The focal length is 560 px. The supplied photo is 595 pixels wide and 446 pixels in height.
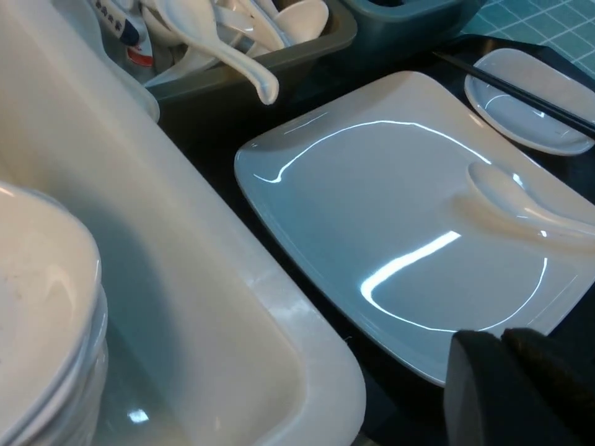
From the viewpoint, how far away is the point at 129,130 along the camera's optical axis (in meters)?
0.246

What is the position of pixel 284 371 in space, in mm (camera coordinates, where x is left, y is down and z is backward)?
(5, 55, -206)

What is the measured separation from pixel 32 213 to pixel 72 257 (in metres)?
0.027

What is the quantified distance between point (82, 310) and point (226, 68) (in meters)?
0.214

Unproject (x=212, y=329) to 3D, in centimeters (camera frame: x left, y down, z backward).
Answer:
(3.6, 4.6, -23.9)

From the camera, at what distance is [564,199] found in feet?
1.559

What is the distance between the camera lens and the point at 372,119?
19.39 inches

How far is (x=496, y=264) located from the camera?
1.405ft

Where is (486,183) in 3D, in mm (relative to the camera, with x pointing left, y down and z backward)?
(-157, -33, -471)

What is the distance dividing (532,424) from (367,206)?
352 millimetres

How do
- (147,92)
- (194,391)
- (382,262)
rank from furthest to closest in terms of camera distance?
(382,262), (147,92), (194,391)

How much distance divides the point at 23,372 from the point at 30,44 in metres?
0.165

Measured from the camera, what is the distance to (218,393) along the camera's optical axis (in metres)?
0.261

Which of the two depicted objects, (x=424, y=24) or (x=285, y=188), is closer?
(x=285, y=188)

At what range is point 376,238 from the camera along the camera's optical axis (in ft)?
1.373

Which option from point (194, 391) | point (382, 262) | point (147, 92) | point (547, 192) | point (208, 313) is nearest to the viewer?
point (208, 313)

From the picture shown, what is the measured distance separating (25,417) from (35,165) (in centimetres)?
19.0

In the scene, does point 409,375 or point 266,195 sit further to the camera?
point 266,195

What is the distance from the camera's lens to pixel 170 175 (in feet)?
0.773

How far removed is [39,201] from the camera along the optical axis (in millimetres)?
236

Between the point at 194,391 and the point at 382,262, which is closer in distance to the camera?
the point at 194,391

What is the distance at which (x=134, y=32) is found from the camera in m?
0.384

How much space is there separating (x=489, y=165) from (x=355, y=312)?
7.69 inches
